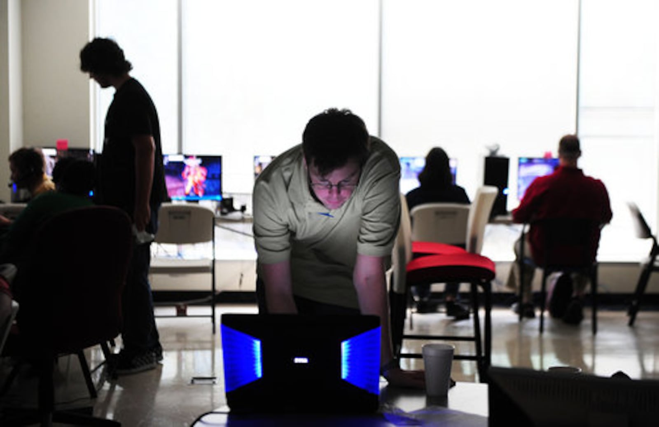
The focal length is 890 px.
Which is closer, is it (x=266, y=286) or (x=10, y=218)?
(x=266, y=286)

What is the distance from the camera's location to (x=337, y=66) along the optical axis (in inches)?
300

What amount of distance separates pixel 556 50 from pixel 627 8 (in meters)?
0.72

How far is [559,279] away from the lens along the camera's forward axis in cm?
656

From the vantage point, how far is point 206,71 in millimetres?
7574

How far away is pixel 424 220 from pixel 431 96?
1.77 meters

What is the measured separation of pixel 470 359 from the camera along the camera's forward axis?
384 centimetres

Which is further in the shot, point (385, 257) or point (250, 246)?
point (250, 246)

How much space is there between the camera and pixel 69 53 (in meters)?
7.17

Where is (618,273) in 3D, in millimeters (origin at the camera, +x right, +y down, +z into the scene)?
(2428, 506, 7457)

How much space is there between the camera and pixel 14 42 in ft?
22.9

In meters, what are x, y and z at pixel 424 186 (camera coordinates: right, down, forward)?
(0.71, -0.20, 6.62)

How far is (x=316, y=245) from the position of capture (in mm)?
2600

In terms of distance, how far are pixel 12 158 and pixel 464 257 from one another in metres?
3.02

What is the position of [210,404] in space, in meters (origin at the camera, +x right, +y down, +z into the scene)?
(-0.55, 0.88, 4.07)

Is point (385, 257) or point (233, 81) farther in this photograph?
point (233, 81)

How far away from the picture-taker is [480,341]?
13.6 feet

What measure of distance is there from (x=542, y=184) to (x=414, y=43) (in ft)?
6.52

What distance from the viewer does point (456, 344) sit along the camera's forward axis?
5598 millimetres

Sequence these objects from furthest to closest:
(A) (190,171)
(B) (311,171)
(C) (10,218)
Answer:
(A) (190,171)
(C) (10,218)
(B) (311,171)

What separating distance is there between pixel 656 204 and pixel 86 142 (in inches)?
192

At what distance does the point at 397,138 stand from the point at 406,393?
19.1 feet

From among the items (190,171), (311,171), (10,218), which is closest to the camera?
(311,171)
